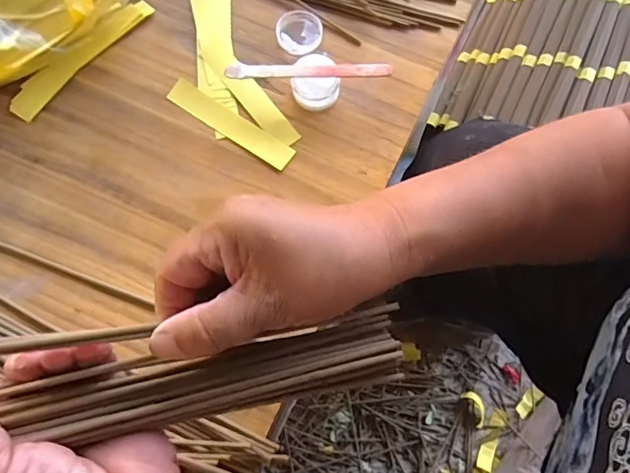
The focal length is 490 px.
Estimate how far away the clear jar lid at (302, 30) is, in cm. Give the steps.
Endpoints: (275, 31), (323, 31)
True size ≈ 4.0 cm
Size in the image = 323 - 275 = 48 px
Depth = focal length · true size / size in the image = 490 · 4.0 / 48 = 40.8 cm
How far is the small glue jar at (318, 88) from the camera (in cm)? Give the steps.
Endpoints: (315, 53), (315, 112)
True size ≈ 4.5 cm
Size in the image = 112 - 53 = 59 px
Depth = focal length · true size / size in the image = 490 · 4.5 / 59 = 37.4 cm
